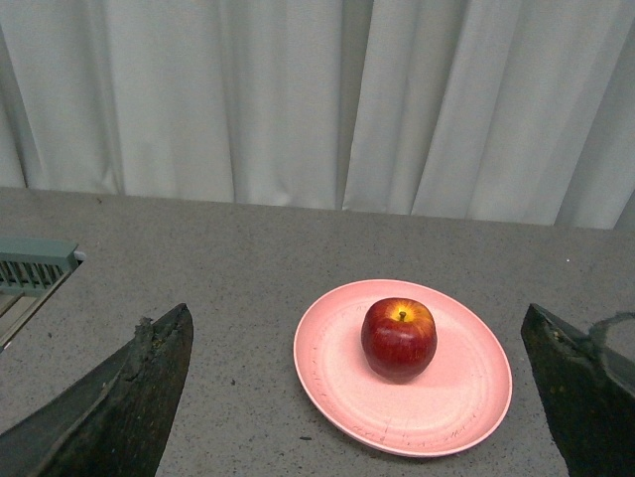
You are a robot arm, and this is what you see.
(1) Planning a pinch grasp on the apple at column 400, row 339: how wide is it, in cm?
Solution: 7.4
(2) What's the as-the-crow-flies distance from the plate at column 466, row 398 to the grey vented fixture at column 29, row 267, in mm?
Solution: 641
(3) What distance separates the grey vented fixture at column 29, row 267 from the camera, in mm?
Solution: 604
